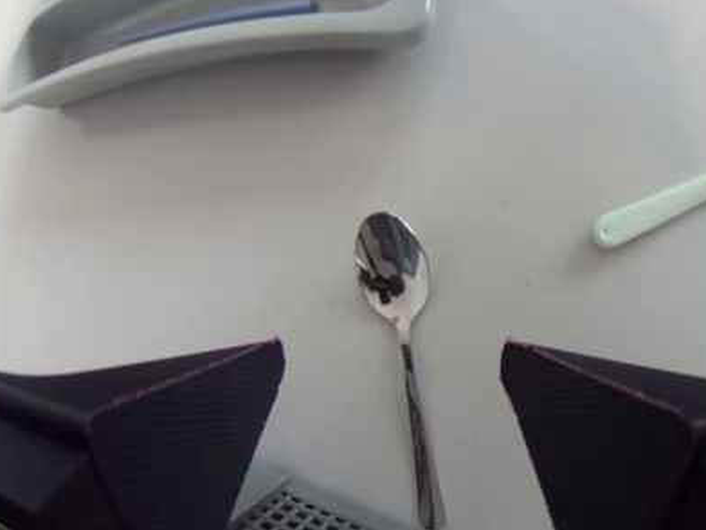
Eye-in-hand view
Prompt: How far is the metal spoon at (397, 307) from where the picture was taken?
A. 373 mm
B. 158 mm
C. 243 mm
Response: B

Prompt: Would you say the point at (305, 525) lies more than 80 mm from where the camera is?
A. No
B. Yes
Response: B

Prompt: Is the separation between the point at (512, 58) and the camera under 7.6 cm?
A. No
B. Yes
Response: A

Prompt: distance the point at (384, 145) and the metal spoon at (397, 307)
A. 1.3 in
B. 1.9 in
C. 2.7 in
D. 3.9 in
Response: C

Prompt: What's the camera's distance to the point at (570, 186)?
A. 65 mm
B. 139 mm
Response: B

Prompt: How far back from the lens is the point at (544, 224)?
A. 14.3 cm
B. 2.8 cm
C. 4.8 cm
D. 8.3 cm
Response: A

